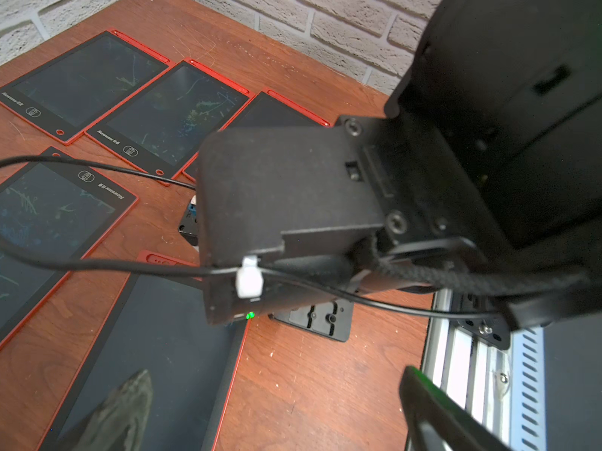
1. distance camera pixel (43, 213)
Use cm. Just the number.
26.4
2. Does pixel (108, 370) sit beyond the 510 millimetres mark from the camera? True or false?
False.
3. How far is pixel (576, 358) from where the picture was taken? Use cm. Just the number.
33.7
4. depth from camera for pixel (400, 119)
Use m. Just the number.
0.102
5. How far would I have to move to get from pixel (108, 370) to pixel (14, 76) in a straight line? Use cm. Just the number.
42.3
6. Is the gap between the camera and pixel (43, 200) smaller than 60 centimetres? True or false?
True.
